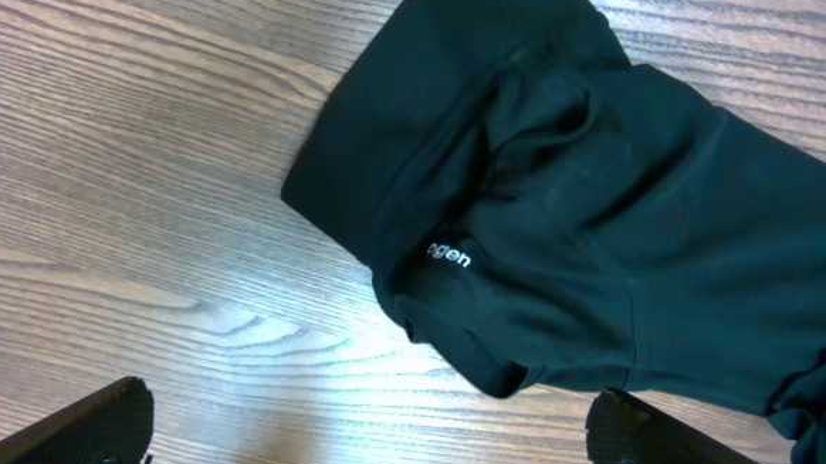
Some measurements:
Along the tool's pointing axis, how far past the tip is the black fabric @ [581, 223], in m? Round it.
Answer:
0.17 meters.
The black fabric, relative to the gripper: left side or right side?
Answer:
Right.
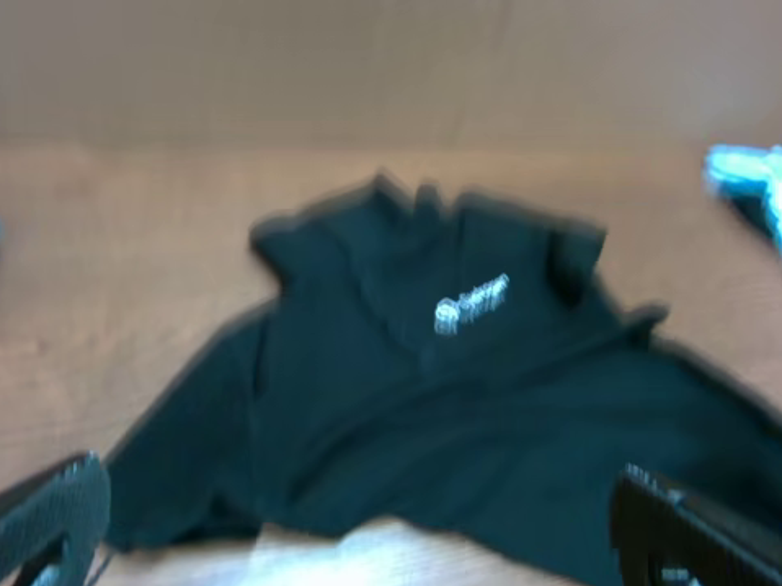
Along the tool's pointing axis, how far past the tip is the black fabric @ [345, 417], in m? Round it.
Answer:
0.26 meters.
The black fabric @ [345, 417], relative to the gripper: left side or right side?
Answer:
Left.
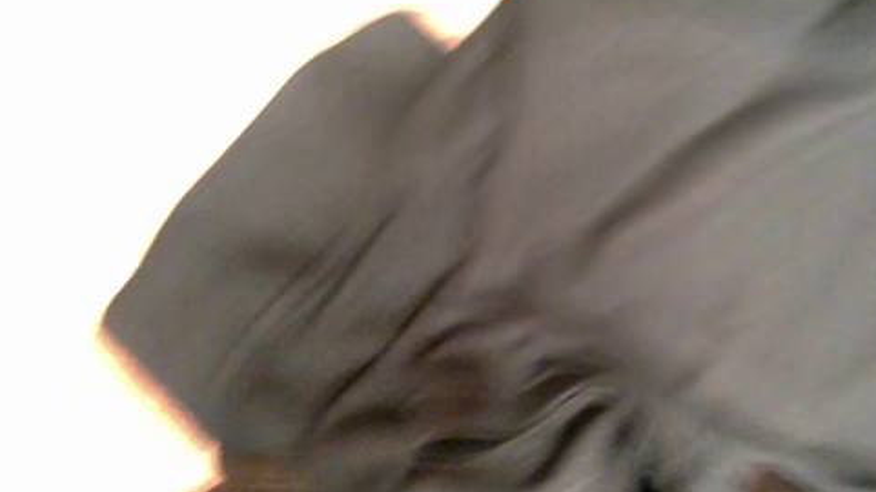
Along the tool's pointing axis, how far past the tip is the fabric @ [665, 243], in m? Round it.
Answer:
0.15 meters.
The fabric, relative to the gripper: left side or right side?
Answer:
Right.
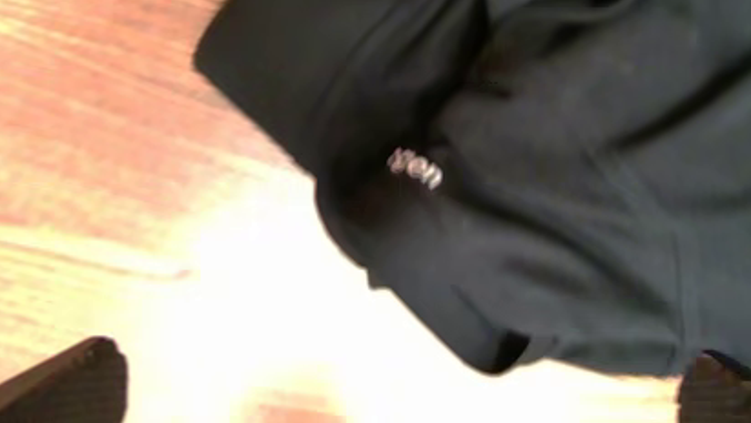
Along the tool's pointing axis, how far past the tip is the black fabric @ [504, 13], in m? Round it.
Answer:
0.16 meters.
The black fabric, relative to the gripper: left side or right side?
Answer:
Right.
